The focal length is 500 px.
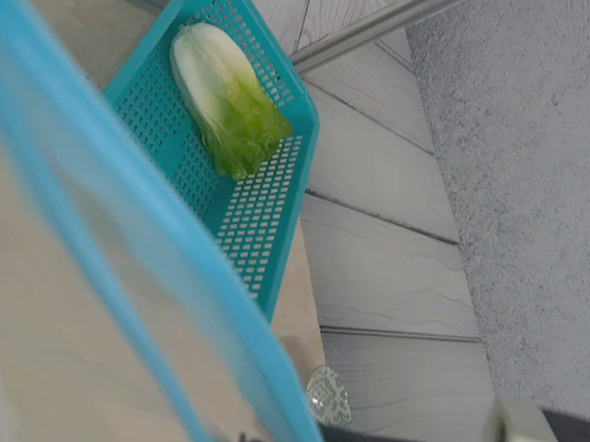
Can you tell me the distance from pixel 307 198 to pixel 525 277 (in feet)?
1.02

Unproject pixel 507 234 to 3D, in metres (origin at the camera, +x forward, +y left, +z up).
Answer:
(0.729, -0.272, -0.011)

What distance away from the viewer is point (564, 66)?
2.319ft

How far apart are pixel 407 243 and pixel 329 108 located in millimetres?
229

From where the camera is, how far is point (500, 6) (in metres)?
0.74

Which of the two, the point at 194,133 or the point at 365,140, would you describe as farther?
the point at 365,140

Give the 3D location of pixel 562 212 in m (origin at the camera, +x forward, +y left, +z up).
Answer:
(0.703, -0.329, 0.016)

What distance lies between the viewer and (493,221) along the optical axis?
2.419 feet

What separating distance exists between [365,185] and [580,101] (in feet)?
0.95

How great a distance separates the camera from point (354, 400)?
0.80 m

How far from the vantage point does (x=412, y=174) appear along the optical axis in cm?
77.2

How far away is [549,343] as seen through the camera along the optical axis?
0.71 metres

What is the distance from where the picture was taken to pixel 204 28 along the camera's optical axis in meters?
0.55

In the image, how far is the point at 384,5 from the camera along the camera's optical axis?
757 mm

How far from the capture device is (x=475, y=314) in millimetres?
744

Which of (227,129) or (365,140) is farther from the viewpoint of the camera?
(365,140)

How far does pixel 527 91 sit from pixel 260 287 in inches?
18.25

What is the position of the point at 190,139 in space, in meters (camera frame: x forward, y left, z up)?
(0.596, 0.130, 0.093)

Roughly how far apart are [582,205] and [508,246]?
0.10 m

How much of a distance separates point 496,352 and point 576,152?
26.3 centimetres
